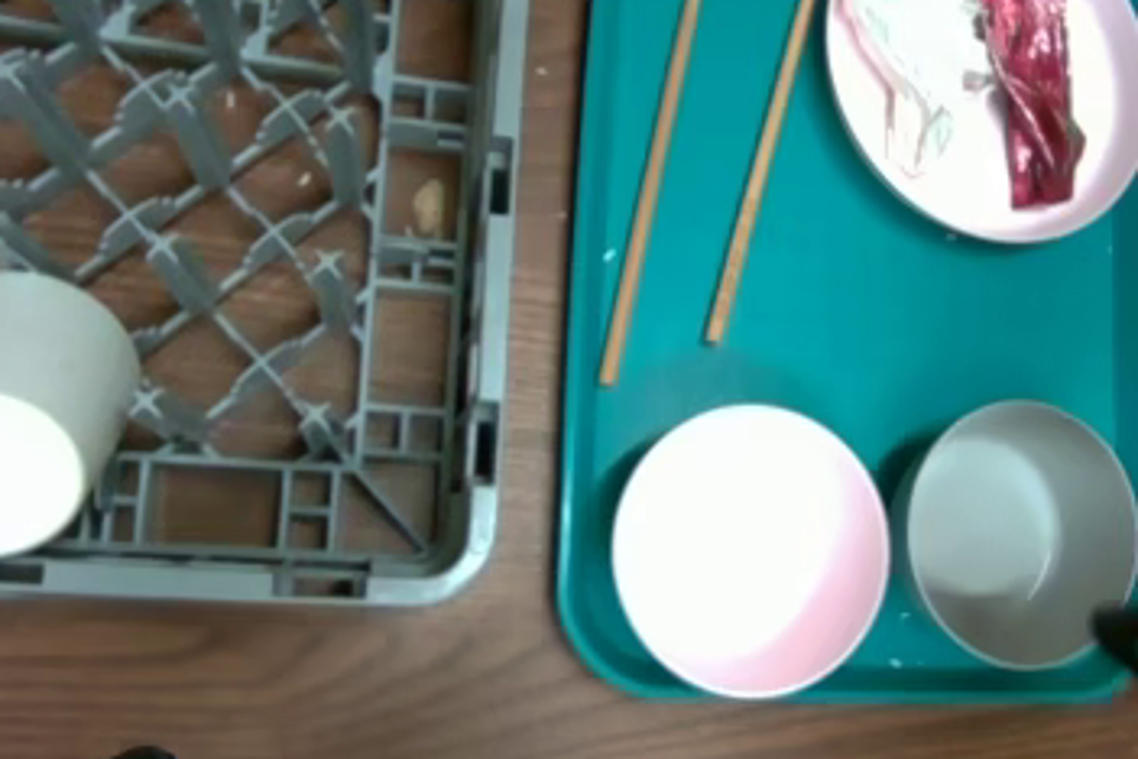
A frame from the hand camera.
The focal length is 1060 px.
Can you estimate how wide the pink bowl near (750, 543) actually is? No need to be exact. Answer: around 12 cm
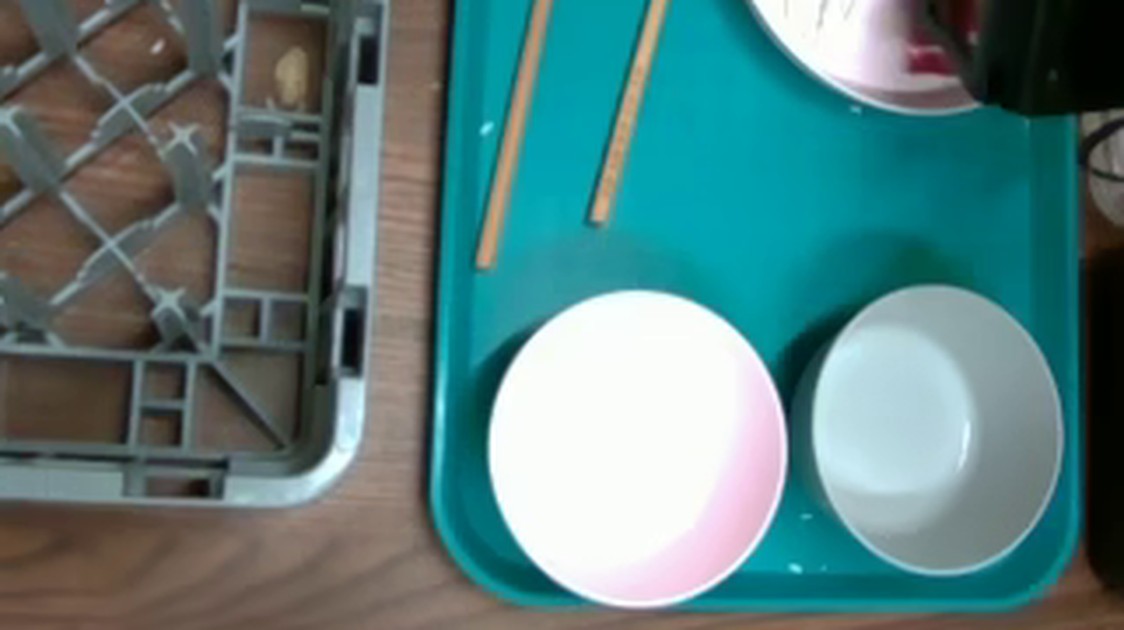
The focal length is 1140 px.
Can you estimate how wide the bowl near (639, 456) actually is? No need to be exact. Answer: around 12 cm
